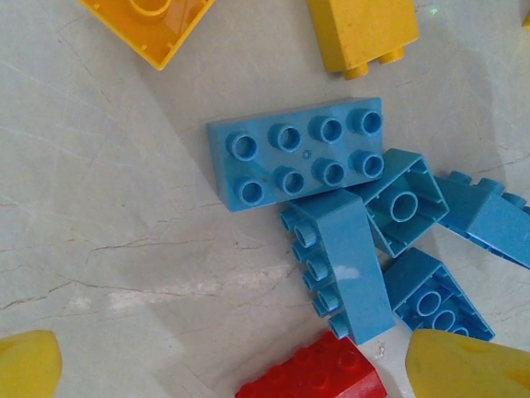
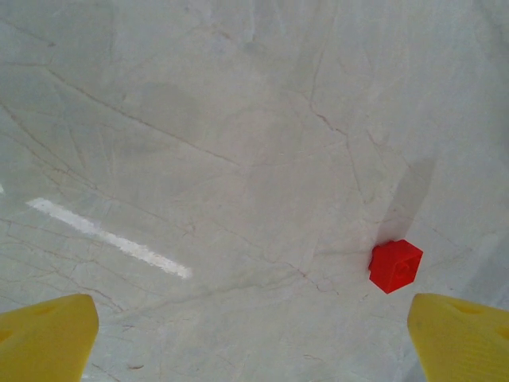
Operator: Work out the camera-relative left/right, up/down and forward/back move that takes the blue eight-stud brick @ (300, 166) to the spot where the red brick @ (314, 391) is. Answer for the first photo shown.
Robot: right: 1.2 cm, down: 9.6 cm and forward: 2.7 cm
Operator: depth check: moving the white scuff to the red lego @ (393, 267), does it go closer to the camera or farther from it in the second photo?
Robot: farther
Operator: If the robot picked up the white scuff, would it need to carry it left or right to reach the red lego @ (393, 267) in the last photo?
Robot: right
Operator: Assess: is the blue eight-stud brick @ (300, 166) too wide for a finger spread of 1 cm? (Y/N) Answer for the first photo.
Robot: Y
